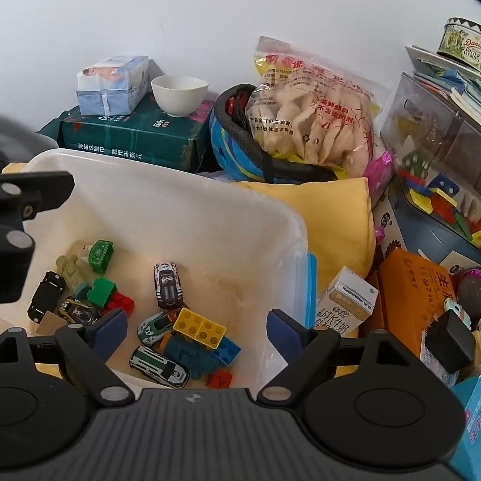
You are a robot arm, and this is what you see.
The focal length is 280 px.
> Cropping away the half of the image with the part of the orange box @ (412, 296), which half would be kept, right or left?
left
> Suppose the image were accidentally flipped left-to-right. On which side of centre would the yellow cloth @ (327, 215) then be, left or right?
left
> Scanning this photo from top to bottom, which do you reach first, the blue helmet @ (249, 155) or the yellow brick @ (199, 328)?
the blue helmet
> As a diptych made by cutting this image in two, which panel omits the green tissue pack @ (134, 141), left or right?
right
